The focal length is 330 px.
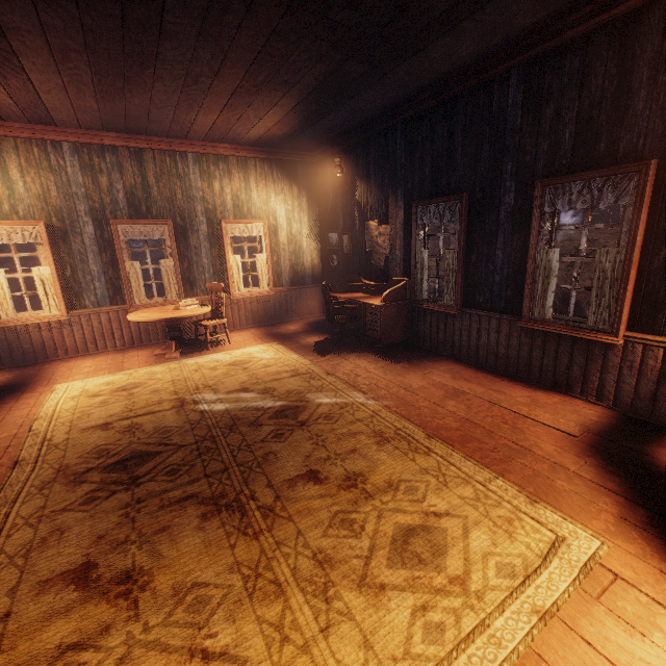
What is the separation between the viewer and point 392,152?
19.0 feet

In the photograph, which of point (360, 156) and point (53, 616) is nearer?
point (53, 616)

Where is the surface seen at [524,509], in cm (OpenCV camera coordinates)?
(133, 122, 231)

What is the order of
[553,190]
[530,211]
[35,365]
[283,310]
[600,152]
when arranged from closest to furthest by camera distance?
1. [600,152]
2. [553,190]
3. [530,211]
4. [35,365]
5. [283,310]

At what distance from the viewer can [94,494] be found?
262 cm

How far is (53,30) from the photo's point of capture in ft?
10.4

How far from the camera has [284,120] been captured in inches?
225

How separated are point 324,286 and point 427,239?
196 centimetres

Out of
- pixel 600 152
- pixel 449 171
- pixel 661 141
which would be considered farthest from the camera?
pixel 449 171

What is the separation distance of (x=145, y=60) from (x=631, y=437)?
639cm

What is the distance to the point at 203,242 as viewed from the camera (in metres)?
7.13

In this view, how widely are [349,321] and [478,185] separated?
2.96 metres

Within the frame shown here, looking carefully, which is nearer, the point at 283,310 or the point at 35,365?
the point at 35,365

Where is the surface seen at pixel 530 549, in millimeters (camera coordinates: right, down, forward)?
(1194, 1313, 2016)

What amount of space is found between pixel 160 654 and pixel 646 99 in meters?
5.33

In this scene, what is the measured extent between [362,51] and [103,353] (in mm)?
6597

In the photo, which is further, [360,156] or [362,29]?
[360,156]

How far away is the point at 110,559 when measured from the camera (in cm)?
206

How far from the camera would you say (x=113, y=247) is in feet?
20.8

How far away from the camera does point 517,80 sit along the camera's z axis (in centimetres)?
389

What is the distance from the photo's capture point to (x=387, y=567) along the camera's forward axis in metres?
1.94

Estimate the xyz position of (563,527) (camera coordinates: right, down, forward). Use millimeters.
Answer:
(1497, 1260, 2162)

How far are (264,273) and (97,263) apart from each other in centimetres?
326
